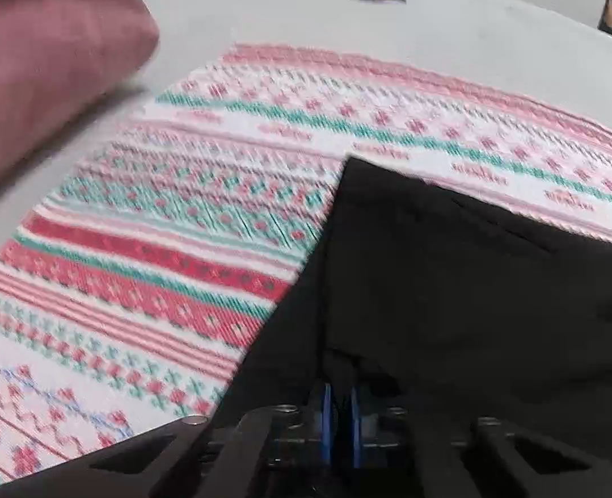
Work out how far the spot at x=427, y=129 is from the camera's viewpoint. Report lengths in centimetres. 29.2 cm
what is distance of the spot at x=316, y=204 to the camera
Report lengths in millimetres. 227 mm
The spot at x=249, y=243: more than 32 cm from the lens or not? no
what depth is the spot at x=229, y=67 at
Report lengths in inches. 14.7 in
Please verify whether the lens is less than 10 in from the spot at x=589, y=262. yes
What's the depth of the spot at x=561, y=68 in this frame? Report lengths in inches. 18.5 in
